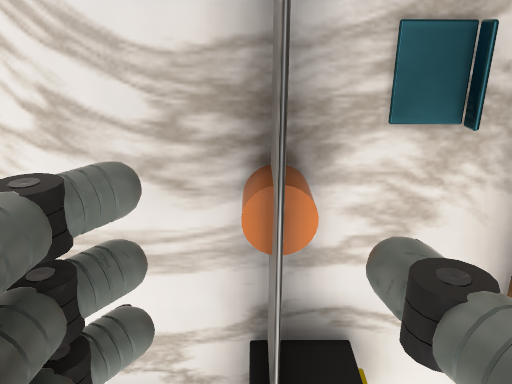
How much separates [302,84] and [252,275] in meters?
0.135

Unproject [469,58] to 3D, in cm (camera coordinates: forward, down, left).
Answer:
(25.2, -7.7, -12.4)

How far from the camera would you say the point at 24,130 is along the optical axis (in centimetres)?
26.8

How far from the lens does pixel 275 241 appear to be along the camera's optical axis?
22.0 centimetres

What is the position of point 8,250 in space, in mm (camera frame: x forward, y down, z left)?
(127, 17, 72)

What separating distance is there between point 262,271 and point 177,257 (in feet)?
0.196

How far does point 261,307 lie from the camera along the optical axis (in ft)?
1.034

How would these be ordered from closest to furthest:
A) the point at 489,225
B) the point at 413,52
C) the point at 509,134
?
1. the point at 413,52
2. the point at 509,134
3. the point at 489,225

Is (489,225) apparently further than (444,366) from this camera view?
Yes

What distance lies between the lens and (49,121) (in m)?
0.266

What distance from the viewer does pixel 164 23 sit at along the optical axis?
0.247 m

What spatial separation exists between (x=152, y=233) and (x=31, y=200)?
15.2cm

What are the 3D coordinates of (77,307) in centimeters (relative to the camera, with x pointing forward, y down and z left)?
(17.0, 4.5, 7.0)

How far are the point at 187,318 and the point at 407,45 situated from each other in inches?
9.20

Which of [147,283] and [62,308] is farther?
[147,283]

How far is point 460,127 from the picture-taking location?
0.270 m

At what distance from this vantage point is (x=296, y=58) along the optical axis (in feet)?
0.835

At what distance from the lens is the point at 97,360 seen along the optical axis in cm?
18.4

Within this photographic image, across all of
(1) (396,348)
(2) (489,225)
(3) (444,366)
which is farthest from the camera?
(1) (396,348)

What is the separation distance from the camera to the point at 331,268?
0.304 meters

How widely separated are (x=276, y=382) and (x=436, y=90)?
0.195m

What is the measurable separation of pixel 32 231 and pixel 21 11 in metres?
0.168

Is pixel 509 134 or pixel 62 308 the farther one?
pixel 509 134
